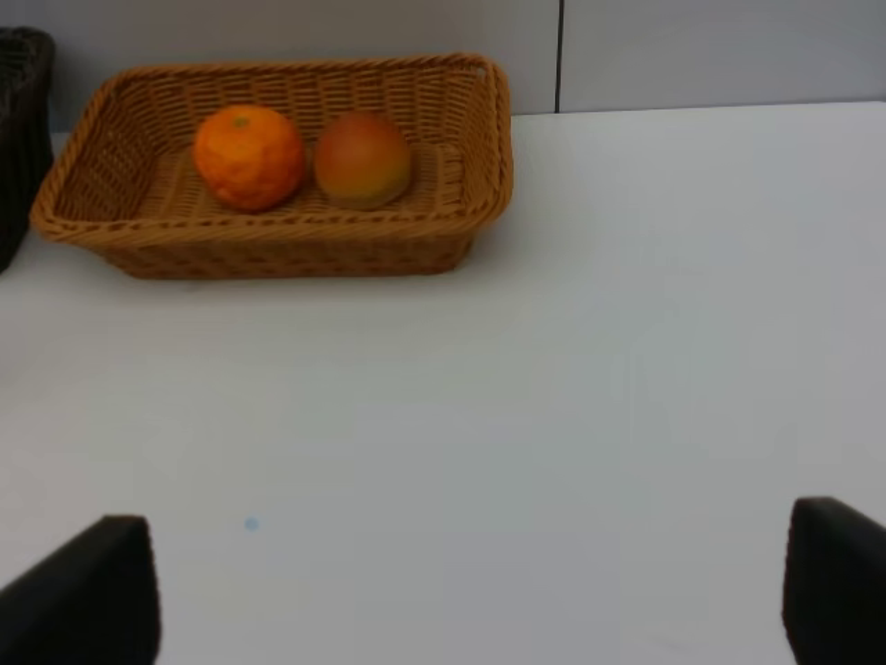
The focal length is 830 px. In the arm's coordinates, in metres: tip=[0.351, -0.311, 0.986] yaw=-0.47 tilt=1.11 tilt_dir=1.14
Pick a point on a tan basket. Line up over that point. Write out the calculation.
Tan basket: pixel (278, 250)
Where the gripper would land: below the image
Gap right in the image ≈ -0.126 m
Gap up in the image ≈ 0.336 m
Image right, in the arm's axes = (cos(yaw), sin(yaw)) = (cos(-0.47), sin(-0.47)) = (0.892, -0.453)
Image up, in the arm's axes = (-sin(yaw), cos(yaw)) = (0.453, 0.892)
Move = gap right * image right + gap up * image up = -0.126 * (0.892, -0.453) + 0.336 * (0.453, 0.892) = (0.040, 0.357) m
Target = tip + move = (0.351, -0.311) + (0.040, 0.357) = (0.391, 0.046) m
Length of the move = sqrt(0.040^2 + 0.357^2) = 0.359 m
Lined up before moving (within 0.02 m)? 0.359 >= 0.02, so no
